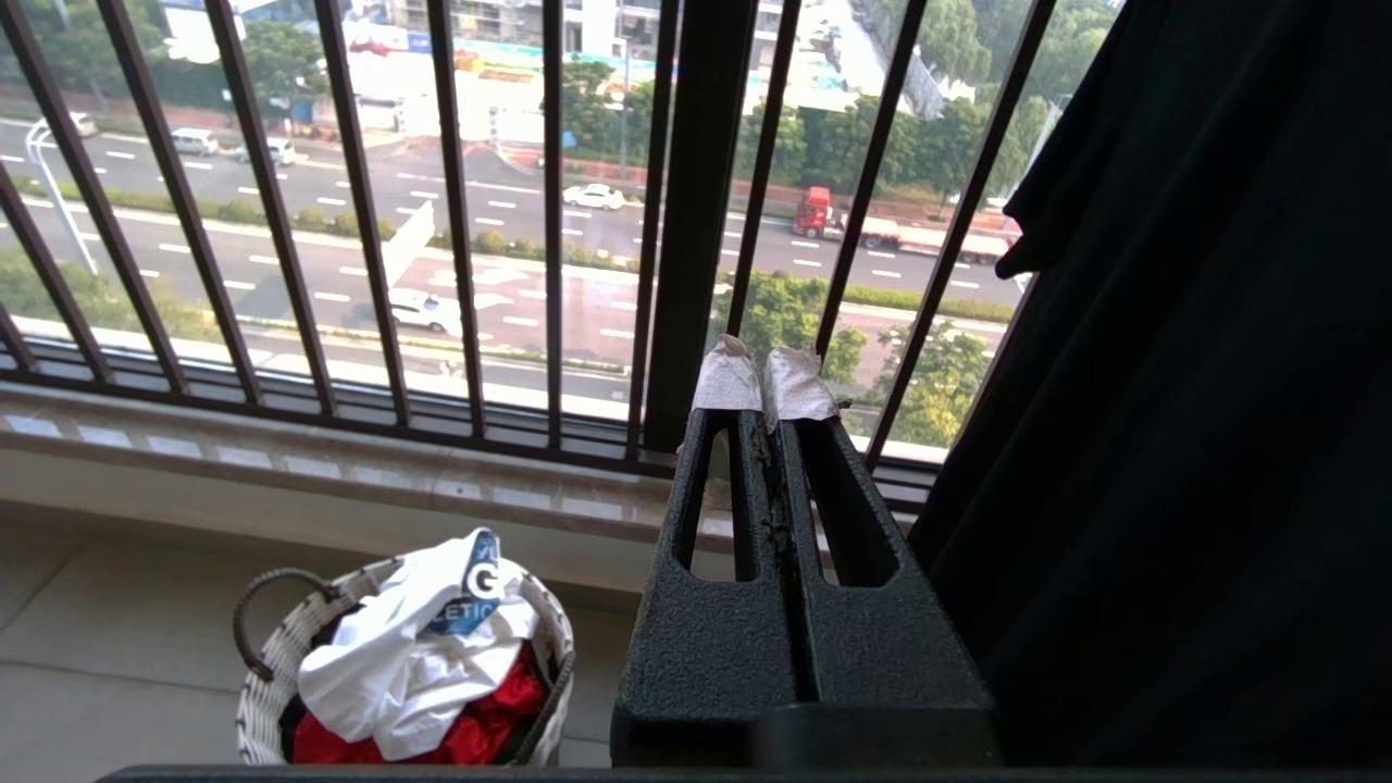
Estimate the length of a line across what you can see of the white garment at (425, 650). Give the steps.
Real span ~ 17.4 cm
Opposite edges: (372, 597), (475, 699)
Span in pixels = sqrt((475 - 372)**2 + (699 - 597)**2) = 145 px
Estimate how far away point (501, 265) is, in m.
1.035
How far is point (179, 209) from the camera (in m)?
1.002
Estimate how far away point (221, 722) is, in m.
1.066
